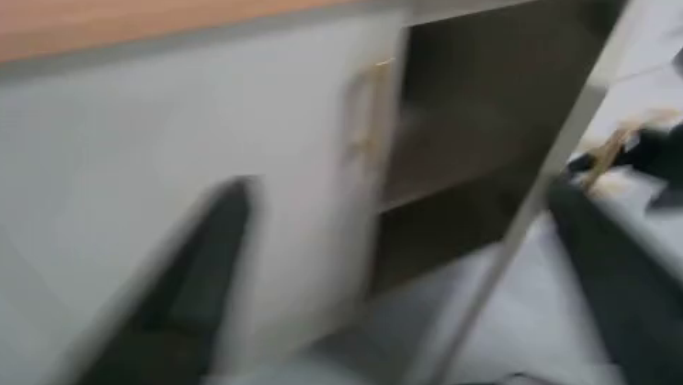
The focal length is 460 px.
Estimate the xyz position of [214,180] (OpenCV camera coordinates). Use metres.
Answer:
(-0.129, -0.012, 0.481)

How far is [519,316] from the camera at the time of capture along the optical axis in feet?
3.51

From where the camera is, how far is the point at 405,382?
0.94m

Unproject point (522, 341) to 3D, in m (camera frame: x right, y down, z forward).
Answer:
(0.421, 0.347, 1.037)

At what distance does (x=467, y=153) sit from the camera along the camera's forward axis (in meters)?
0.72

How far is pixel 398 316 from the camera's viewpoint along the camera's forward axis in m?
1.02

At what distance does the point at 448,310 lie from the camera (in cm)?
104.9

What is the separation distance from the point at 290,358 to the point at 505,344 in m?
0.49

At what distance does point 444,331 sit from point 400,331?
4.08 inches

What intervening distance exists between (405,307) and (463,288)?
0.521ft

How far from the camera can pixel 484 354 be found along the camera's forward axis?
3.301ft

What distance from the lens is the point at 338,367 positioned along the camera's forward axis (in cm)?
93.7

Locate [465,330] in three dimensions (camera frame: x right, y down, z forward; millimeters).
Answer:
(284, 314, 1024)

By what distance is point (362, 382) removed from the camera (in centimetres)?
92.9

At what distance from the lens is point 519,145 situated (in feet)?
2.55
